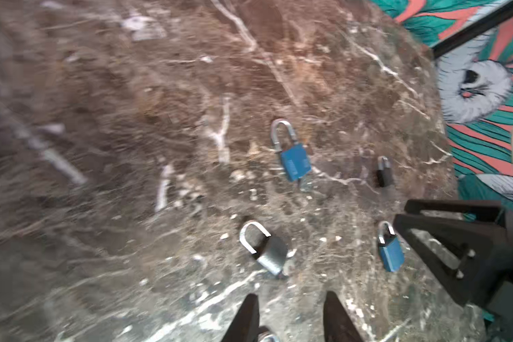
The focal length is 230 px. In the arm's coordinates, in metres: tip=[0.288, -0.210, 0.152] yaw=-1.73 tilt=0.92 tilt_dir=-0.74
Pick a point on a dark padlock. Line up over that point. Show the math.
Dark padlock: pixel (271, 254)
Where the gripper would land: (192, 270)
Offset right in the image ≈ 0.072 m
Offset up in the image ≈ 0.010 m
Image right, in the arm's axes = (cos(yaw), sin(yaw)) = (cos(-1.73), sin(-1.73)) = (-0.159, -0.987)
Image up, in the arm's axes = (-sin(yaw), cos(yaw)) = (0.987, -0.159)
Move = offset right × image right + offset up × image up = 0.072 × (-0.159, -0.987) + 0.010 × (0.987, -0.159) = (-0.002, -0.073) m
New position = tip + move = (0.288, -0.210) + (-0.002, -0.073) = (0.286, -0.283) m
Length of the move = √((-0.002)² + (-0.073)²) = 0.073 m
Lined up already (within 0.02 m)? 0.073 ≥ 0.02, so no
